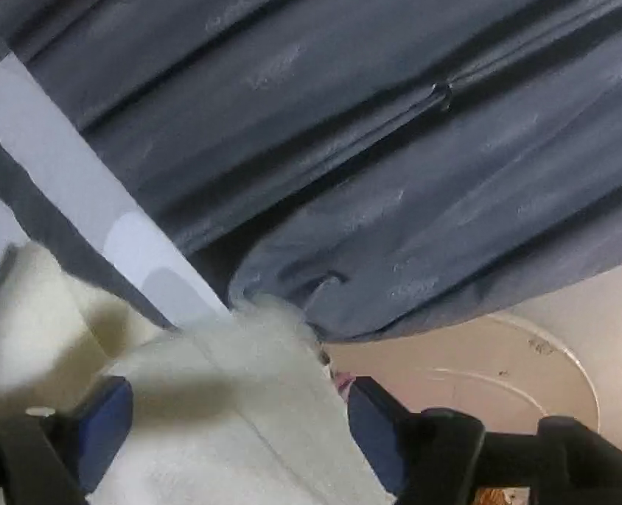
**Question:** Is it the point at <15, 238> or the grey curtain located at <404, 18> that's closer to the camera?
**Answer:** The point at <15, 238>.

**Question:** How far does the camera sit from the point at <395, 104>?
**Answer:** Roughly 1.141m.

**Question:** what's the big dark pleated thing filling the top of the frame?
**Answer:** It's a piece of dark grey fabric hanging in folds, like a curtain.

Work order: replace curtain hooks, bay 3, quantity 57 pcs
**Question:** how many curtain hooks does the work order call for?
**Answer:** The work order calls for 57 pcs.

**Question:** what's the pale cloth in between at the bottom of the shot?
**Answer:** It's between the two jaws of the gripper.

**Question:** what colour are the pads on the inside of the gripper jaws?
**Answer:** The pads are dark blue.

